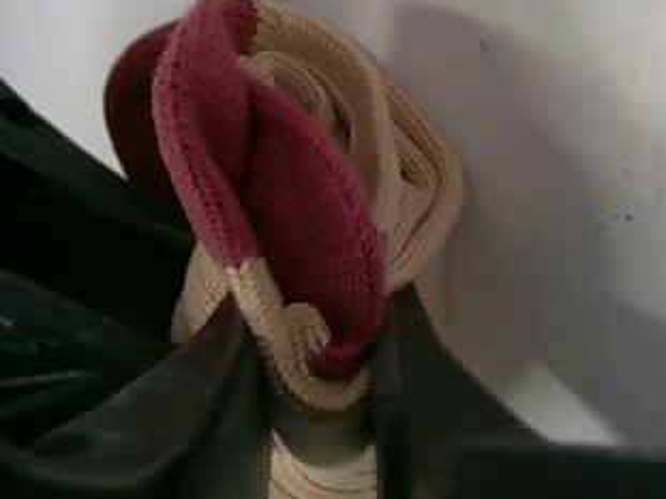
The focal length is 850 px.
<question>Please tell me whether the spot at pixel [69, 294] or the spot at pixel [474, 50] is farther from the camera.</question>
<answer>spot at pixel [69, 294]</answer>
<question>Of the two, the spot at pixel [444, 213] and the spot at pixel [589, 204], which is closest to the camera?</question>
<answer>spot at pixel [589, 204]</answer>
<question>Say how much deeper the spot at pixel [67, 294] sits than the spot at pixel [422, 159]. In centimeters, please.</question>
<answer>4.2</answer>
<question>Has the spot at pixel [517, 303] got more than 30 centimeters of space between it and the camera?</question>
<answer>no</answer>
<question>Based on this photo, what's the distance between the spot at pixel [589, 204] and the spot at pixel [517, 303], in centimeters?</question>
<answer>2.7</answer>
